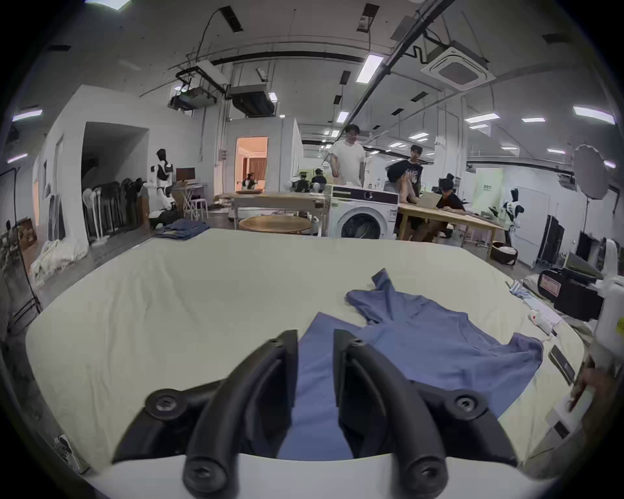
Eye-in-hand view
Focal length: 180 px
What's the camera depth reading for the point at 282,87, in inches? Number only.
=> 225.6
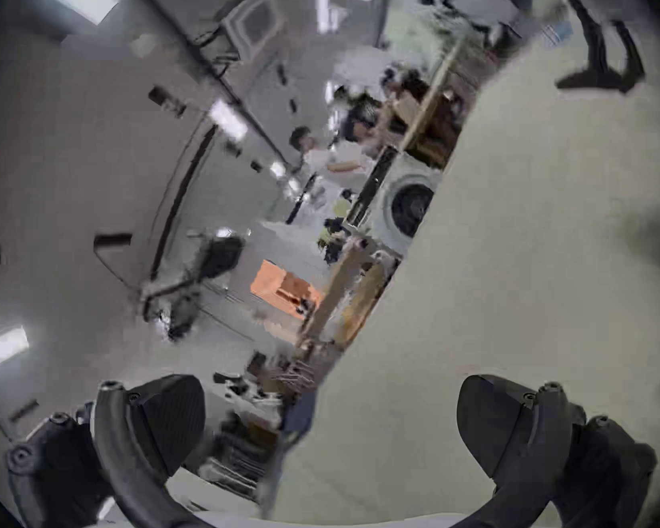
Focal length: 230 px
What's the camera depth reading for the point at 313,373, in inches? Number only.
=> 157.1
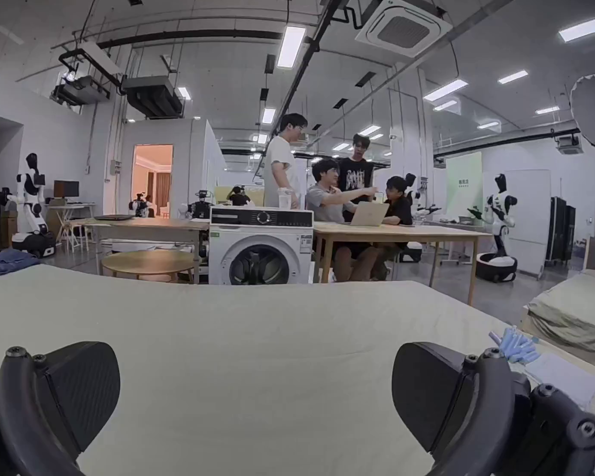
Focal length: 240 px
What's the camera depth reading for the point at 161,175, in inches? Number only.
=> 232.1
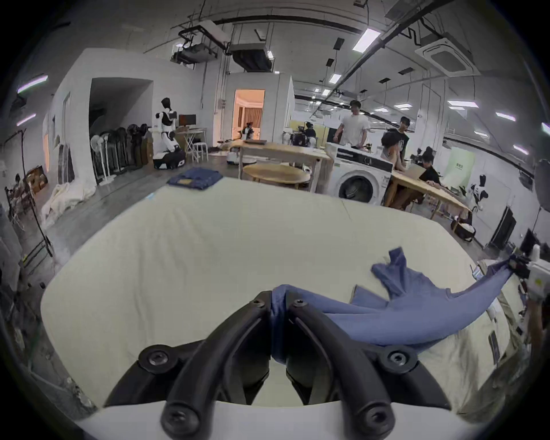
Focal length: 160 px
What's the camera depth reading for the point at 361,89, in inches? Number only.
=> 233.5
